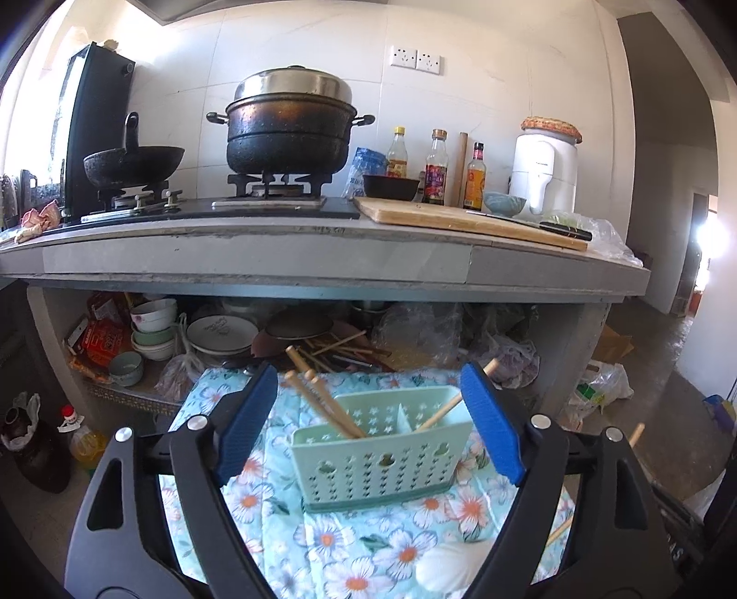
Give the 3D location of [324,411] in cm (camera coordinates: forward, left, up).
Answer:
(20.0, 3.5, -9.0)

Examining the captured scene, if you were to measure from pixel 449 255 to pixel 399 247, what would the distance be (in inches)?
2.88

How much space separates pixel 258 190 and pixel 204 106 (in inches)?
21.80

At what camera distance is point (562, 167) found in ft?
2.12

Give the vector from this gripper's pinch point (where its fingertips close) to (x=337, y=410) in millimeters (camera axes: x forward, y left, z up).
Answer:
(74, 25, -56)

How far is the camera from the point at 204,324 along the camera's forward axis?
0.69m

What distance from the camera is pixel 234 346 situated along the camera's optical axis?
2.149ft

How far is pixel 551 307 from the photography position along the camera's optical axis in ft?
2.08

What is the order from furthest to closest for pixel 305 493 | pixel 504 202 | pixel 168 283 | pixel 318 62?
pixel 318 62, pixel 504 202, pixel 168 283, pixel 305 493

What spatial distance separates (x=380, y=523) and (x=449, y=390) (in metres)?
0.18

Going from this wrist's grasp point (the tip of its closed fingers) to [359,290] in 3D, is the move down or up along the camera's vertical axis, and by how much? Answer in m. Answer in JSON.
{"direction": "up", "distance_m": 0.038}

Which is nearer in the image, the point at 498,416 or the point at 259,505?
the point at 498,416

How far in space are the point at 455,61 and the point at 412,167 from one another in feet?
1.51

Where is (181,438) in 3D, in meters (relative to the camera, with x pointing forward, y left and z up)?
(0.065, 0.059, -0.045)

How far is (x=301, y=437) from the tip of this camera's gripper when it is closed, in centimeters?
20.4

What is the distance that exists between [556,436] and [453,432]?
206 mm

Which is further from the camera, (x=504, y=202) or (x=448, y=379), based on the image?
(x=504, y=202)

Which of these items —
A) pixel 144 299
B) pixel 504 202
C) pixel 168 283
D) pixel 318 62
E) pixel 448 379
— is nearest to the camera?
pixel 168 283

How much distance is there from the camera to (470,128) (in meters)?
0.82

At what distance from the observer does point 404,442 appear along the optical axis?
0.24 m

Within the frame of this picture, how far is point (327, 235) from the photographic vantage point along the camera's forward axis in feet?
1.13

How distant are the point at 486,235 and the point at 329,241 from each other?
0.24 metres

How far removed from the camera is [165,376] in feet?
1.78

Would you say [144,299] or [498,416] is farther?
[144,299]

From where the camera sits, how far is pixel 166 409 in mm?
515

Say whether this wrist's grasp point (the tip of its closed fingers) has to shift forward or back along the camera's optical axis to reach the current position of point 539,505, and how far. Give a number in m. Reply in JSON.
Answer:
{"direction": "back", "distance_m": 0.086}

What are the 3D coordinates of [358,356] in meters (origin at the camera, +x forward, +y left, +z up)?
(0.620, 0.026, -0.141)
